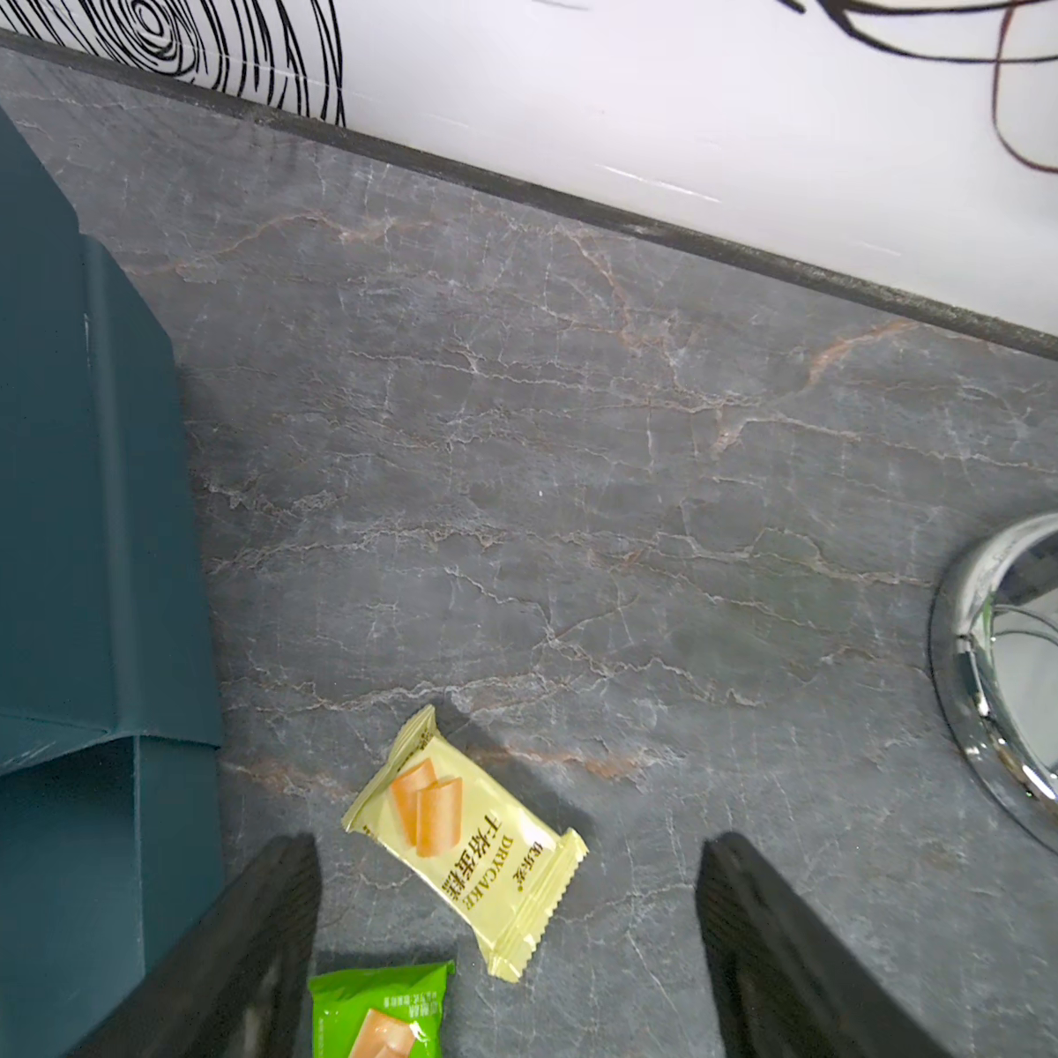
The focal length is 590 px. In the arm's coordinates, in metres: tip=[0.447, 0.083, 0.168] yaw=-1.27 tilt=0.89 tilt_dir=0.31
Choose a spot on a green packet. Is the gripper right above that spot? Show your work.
Green packet: at (375, 1008)
Spot straight below the gripper: (513, 835)
Offset right in the image ≈ -0.049 m
Offset up in the image ≈ -0.052 m
Image right, in the arm's axes = (cos(yaw), sin(yaw)) = (cos(-1.27), sin(-1.27)) = (0.296, -0.955)
Image up, in the arm's axes = (-sin(yaw), cos(yaw)) = (0.955, 0.296)
Move = offset right · image right + offset up · image up = -0.049 · (0.296, -0.955) + (-0.052) · (0.955, 0.296) = (-0.064, 0.031) m
Goal = tip + move = (0.447, 0.083) + (-0.064, 0.031) = (0.383, 0.114) m
Distance to move = √((-0.064)² + 0.031²) = 0.071 m
Lined up (within 0.02 m)? 0.071 ≥ 0.02, so no
